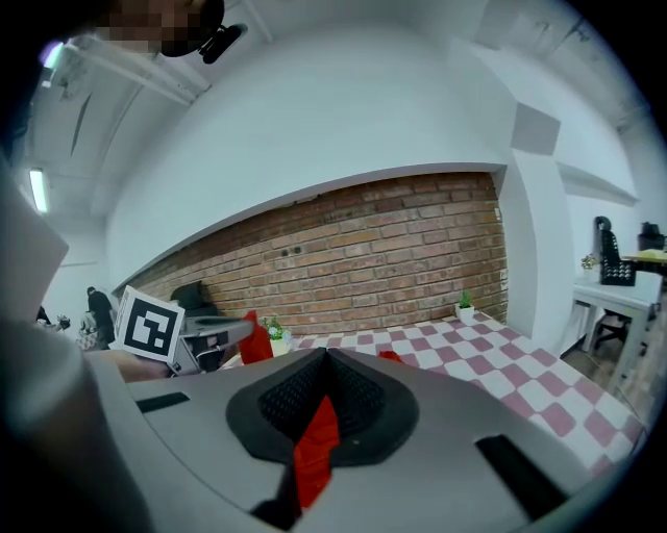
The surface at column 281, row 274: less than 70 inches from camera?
yes
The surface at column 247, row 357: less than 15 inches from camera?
yes
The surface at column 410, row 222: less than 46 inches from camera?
yes
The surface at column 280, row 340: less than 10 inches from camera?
no
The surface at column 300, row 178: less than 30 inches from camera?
yes
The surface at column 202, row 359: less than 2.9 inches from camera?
no
